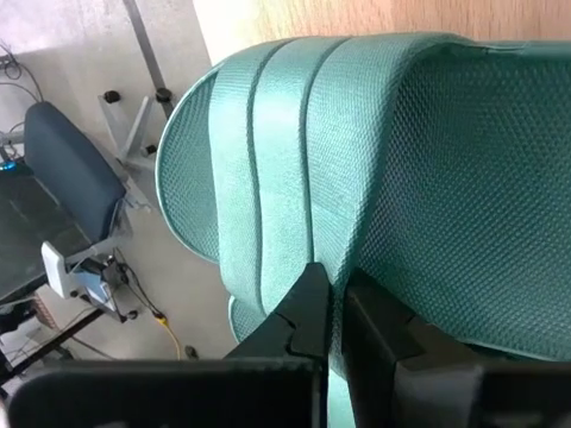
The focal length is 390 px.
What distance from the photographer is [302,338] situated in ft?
0.208

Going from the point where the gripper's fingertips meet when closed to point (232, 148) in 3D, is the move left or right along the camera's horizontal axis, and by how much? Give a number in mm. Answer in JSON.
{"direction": "left", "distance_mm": 31}

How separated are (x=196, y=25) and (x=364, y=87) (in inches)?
62.90

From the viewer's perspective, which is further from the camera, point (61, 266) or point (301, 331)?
point (61, 266)

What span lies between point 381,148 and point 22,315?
4.149 m

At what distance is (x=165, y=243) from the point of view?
2414 mm

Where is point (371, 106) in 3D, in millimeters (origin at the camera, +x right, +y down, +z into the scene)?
(19, -23, 82)

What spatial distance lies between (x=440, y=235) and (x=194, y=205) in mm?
90

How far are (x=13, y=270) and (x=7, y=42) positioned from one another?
156.3 centimetres

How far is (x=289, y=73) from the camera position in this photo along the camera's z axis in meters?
0.099

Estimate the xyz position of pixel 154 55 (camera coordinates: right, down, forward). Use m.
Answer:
(-0.568, -0.688, 1.697)

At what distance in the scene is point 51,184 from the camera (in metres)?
1.722

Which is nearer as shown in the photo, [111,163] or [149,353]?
[111,163]

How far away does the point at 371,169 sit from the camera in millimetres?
85

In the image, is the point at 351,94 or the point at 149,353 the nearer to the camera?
the point at 351,94

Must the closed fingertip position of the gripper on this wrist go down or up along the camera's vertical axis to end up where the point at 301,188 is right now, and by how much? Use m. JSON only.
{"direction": "up", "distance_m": 0.027}

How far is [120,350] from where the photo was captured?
3796mm

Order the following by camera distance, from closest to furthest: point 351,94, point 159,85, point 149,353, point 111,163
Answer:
1. point 351,94
2. point 111,163
3. point 159,85
4. point 149,353

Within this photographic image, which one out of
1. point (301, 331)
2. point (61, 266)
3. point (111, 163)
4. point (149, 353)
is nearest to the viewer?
point (301, 331)

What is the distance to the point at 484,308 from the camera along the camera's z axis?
11.3 cm

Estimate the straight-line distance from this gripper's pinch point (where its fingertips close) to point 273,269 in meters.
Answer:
0.023

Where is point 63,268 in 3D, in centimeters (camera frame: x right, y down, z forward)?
(-78.5, 19.2, 139.4)

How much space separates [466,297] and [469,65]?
67 millimetres

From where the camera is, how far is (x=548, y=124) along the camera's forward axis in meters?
0.096

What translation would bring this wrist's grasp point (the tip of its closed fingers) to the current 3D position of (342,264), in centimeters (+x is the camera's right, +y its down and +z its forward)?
(-0.1, -0.7, -1.3)

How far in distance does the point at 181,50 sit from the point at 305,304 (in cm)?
171.2

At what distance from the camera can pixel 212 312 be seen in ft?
8.174
